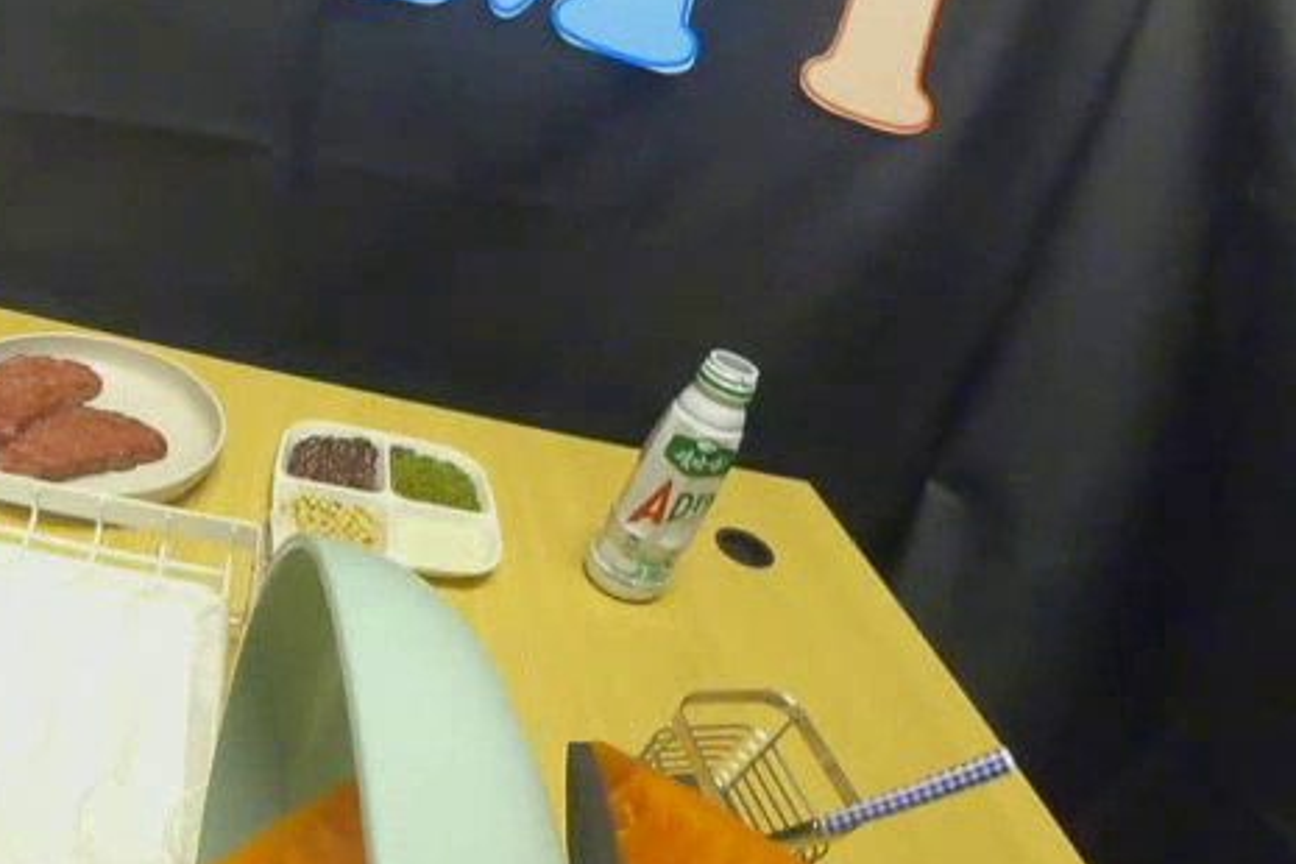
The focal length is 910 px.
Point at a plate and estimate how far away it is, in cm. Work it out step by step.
Pixel: (441, 539)
Edge pixels: (273, 478), (498, 519)
Size in the image = √((498 - 273)² + (519 - 478)²) = 229 px
Real size ≈ 15.5 cm
Distance = focal length × real size / size in the image = 910 × 15.5 / 229 = 61.6 cm
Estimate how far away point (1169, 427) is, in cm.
81.4
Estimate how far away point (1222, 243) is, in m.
0.787
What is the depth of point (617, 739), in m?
0.464
